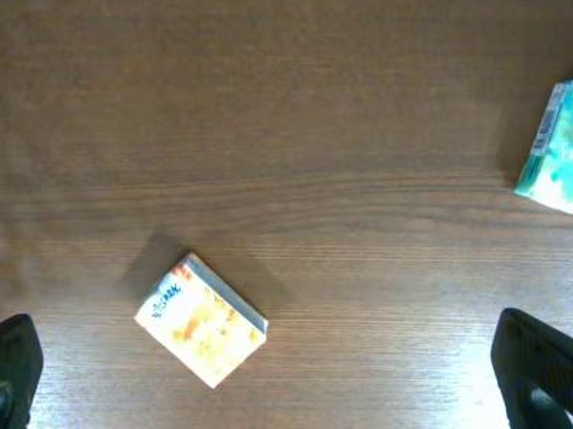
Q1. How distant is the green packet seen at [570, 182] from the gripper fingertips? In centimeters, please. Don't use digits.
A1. Twenty-six centimetres.

